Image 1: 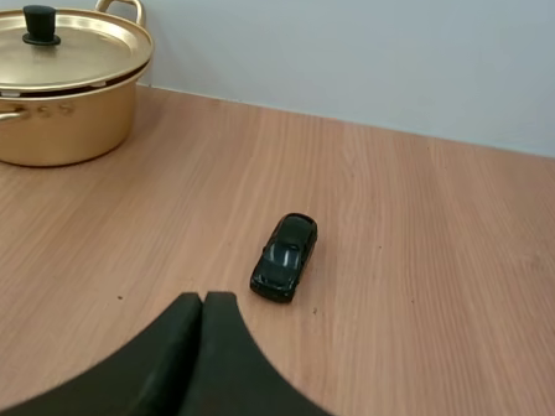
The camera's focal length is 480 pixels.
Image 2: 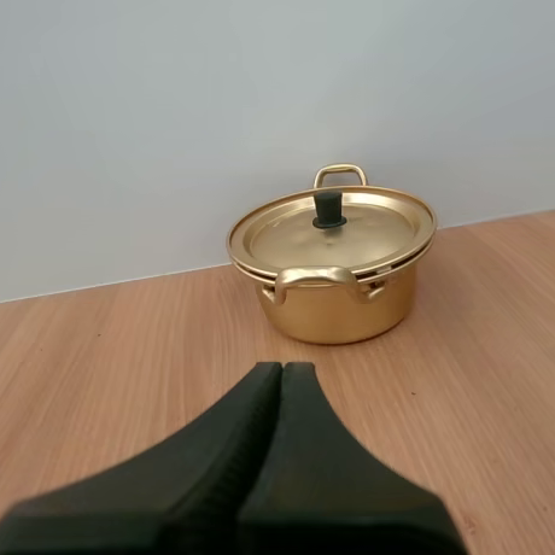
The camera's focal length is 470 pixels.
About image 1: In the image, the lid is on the left.
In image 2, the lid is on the right.
